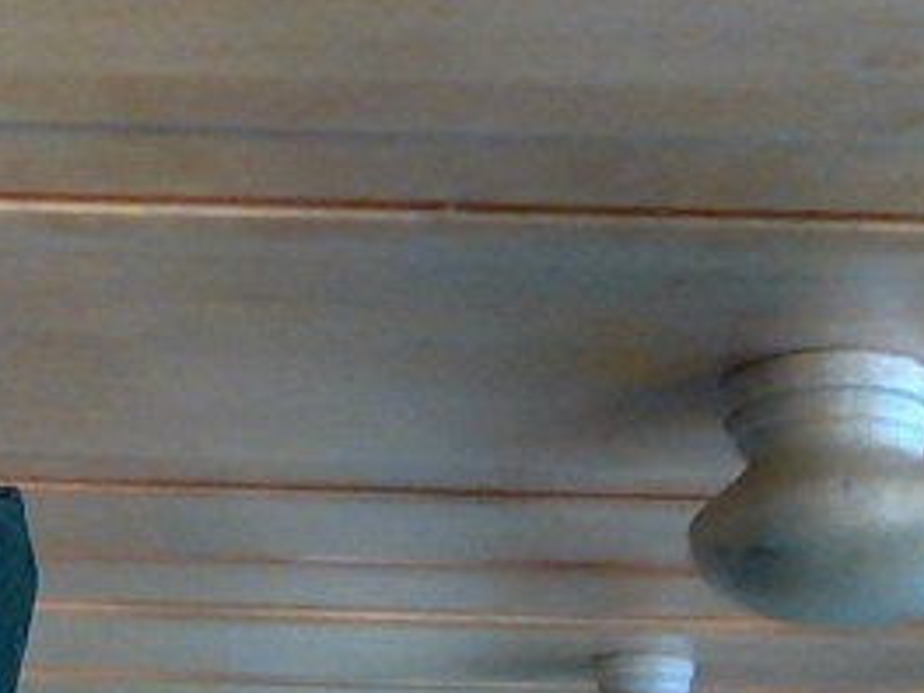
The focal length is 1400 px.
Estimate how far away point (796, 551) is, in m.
0.109
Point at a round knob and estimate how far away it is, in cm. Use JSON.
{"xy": [834, 530], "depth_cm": 10.7}
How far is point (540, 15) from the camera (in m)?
0.072
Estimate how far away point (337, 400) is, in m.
0.124
